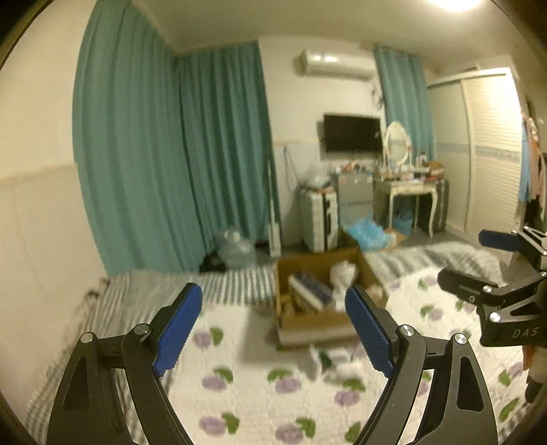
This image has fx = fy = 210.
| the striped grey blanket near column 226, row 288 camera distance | 0.57 meters |
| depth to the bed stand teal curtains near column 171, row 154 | 1.63 meters |
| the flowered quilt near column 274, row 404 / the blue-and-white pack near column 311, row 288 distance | 0.25 meters |
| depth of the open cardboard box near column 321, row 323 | 0.33 meters |
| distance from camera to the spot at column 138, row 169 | 1.08 meters |
